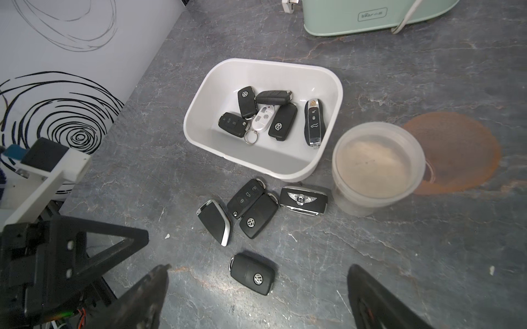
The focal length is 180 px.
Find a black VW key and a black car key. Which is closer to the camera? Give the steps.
Black VW key: at (244, 199), depth ≈ 29.5 cm
Black car key: at (251, 273), depth ≈ 25.7 cm
Depths: 25.7 < 29.5
Answer: black car key
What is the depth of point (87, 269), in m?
0.16
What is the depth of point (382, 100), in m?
0.28
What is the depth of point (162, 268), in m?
0.09
